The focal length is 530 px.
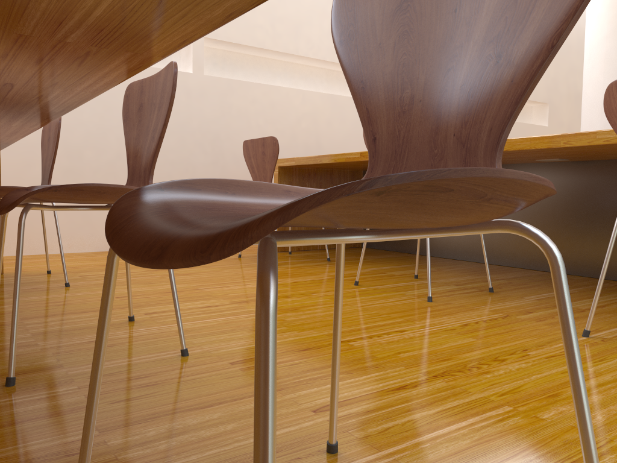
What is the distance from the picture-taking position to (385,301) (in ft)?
6.29

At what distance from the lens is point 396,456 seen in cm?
78

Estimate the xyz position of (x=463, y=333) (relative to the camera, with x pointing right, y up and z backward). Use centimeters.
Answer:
(43, -28, -148)

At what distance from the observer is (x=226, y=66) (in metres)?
4.07

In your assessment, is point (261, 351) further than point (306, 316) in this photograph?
No

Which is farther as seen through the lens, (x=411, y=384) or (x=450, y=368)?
(x=450, y=368)

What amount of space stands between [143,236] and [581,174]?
262 centimetres

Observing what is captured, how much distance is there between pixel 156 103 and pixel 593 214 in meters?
2.13

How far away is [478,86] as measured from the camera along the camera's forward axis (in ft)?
1.73

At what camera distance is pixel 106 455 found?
2.53 ft

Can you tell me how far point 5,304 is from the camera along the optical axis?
179cm

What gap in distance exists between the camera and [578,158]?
8.03ft

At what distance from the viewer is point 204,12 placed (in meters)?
0.53

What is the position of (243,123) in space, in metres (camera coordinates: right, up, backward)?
(-0.48, 0.79, -3.95)

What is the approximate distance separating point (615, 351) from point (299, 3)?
3609mm

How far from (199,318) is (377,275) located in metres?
1.14

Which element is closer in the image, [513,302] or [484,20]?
[484,20]

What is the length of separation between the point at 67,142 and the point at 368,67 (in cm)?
304

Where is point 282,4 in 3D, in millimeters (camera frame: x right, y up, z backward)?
(-200, 1729, -4074)

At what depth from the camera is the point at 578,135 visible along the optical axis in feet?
6.08

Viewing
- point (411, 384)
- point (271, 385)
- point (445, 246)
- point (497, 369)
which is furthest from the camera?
point (445, 246)

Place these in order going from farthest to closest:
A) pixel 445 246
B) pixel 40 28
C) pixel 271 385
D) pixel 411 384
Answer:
pixel 445 246, pixel 411 384, pixel 40 28, pixel 271 385

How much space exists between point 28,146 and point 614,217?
3163 mm
